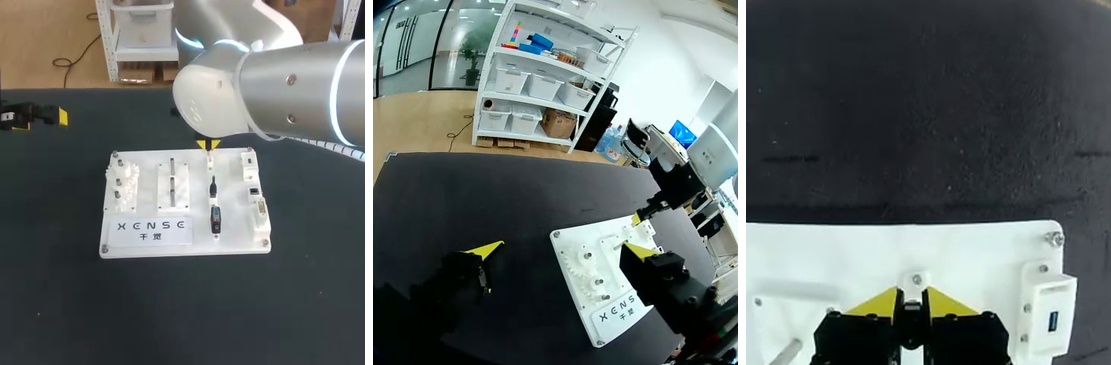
**Is point (959,170) further away from the camera than the blue-faced socket block at (1047,316)? Format: JSON**
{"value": true}

**Please report the distance between the lens and point (978,203). Give it in cm. Format: JSON**
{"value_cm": 15.9}

**Estimate the distance from the camera to point (763,205). Give it in cm. Format: JSON**
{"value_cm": 14.9}

**From where this photo was taken, how far away is point (842,47), in cm? Format: JSON**
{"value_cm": 16.6}

**is the camera less than 41 cm away from point (1083,155)
Format: JSON**
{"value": true}

**Estimate the distance that separates point (842,47) and the blue-faced socket block at (1047,316). Give it in cm. Format: JSON**
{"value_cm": 21.8}

**What depth does the camera see point (1006,113) at, in cm? Format: JSON**
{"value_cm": 16.8}

